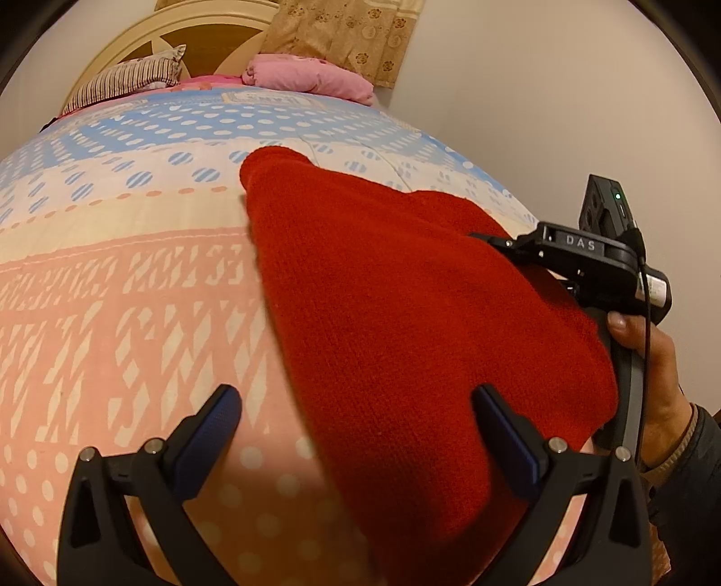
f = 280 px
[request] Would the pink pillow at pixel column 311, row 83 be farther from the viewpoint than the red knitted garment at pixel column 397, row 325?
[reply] yes
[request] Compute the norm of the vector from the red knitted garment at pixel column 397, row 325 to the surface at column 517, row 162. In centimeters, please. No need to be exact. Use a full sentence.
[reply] Taking depth into account, the red knitted garment at pixel column 397, row 325 and the surface at column 517, row 162 are 163 cm apart.
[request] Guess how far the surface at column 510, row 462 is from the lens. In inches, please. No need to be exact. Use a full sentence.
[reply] From where the picture was taken, the surface at column 510, row 462 is about 3 in away.
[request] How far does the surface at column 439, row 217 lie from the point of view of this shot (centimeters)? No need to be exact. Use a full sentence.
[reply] In camera coordinates, the surface at column 439, row 217 has a depth of 21 cm.
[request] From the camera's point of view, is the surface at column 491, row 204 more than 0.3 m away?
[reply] yes
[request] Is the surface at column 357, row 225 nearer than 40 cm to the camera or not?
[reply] yes
